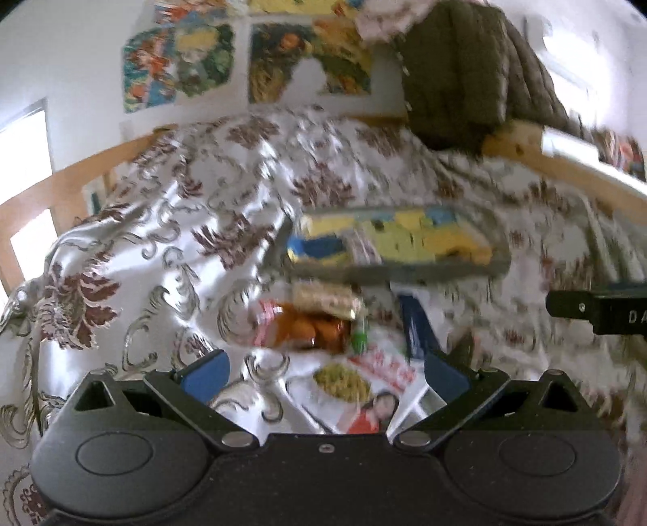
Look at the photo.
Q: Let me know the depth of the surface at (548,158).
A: 0.589 metres
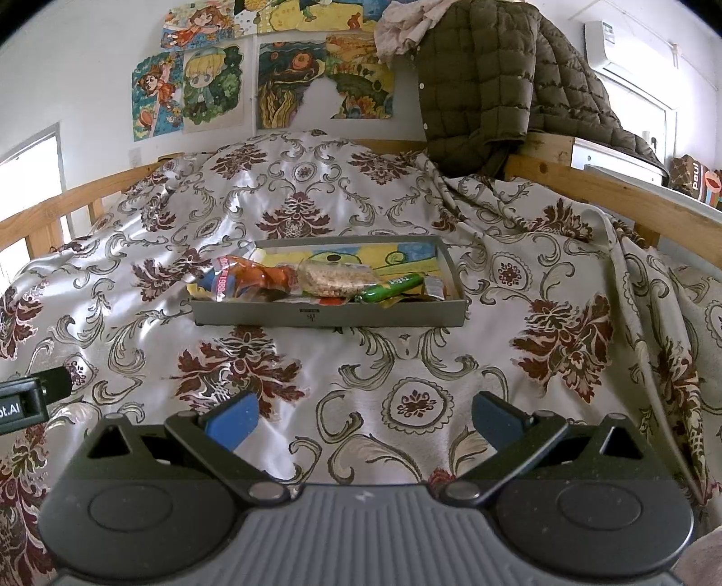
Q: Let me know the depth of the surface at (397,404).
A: 0.297 metres
